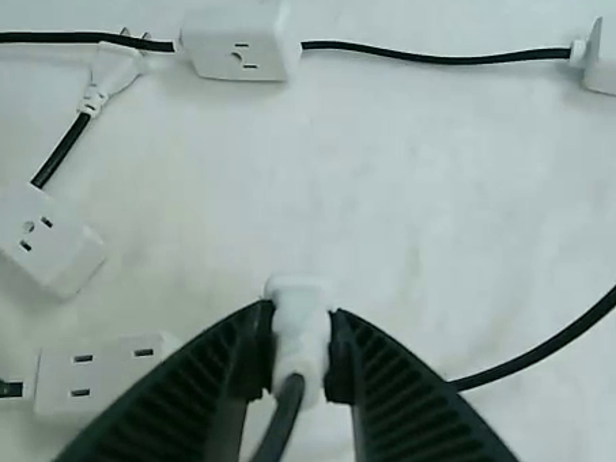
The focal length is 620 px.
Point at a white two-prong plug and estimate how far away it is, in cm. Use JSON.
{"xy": [297, 315], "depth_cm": 12.9}
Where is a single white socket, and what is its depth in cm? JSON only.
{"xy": [240, 55], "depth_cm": 27.2}
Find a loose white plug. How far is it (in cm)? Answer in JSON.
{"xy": [110, 75], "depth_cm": 29.7}
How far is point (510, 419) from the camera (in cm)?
20.6
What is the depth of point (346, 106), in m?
0.27
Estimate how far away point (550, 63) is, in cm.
26.6
